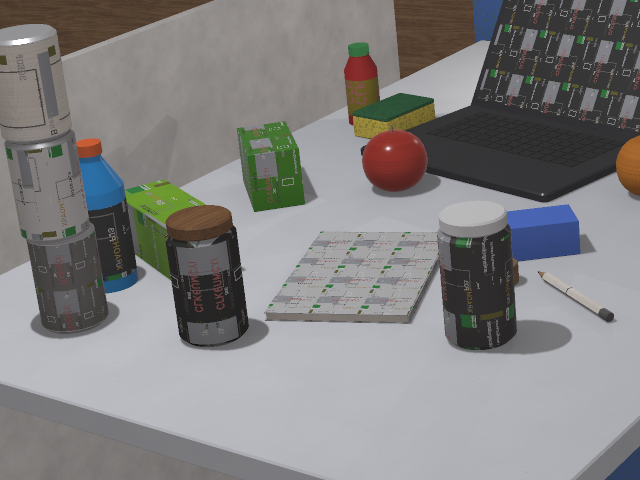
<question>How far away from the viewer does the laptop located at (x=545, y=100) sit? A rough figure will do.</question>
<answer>Approx. 2.2 m.</answer>
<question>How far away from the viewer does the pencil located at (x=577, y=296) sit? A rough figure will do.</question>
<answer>Approx. 1.7 m.</answer>
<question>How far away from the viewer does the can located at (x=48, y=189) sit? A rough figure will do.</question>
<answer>Approx. 1.7 m.</answer>
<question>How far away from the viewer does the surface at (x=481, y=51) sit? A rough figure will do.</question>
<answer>Approx. 2.6 m.</answer>
